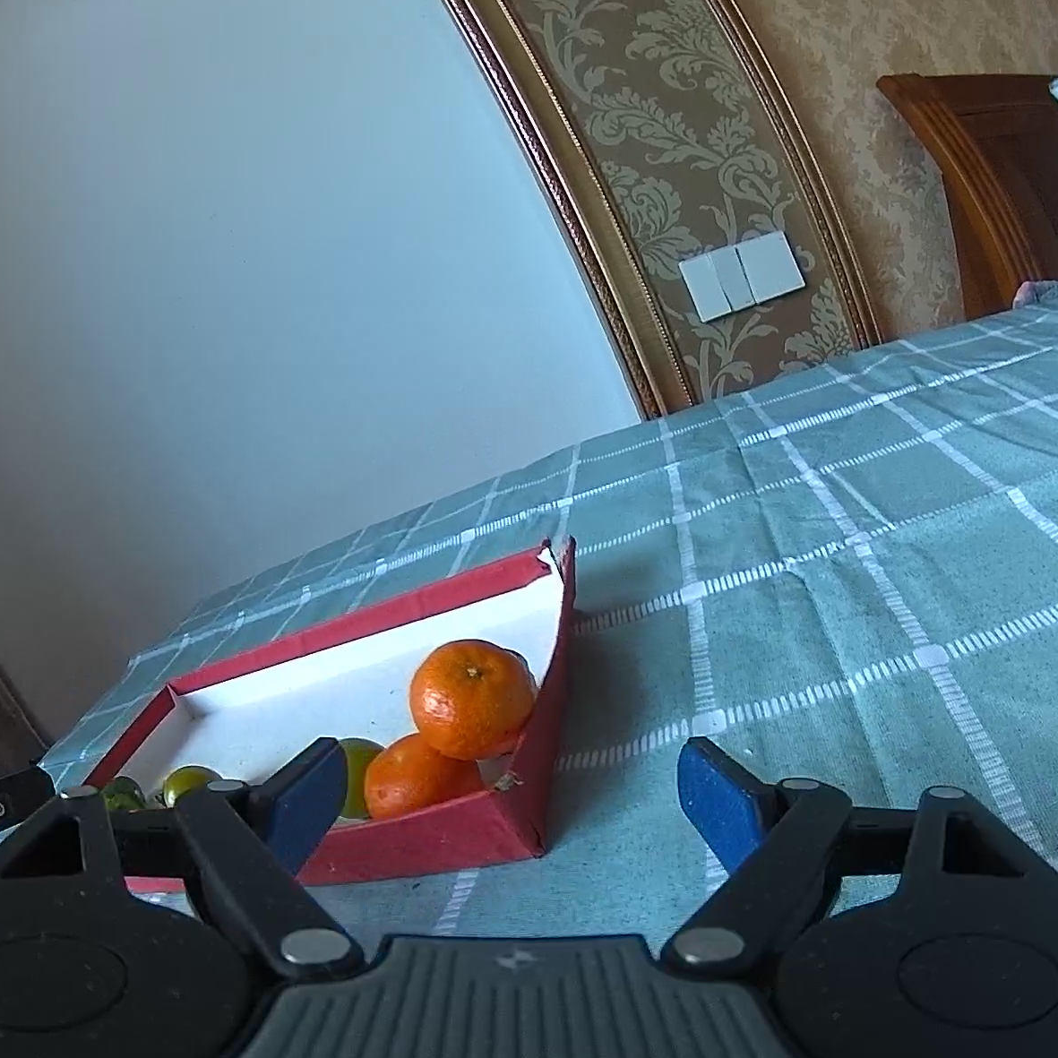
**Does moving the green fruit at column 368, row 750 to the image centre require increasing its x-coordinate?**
Yes.

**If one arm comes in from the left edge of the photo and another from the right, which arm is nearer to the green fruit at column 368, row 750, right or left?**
Left.

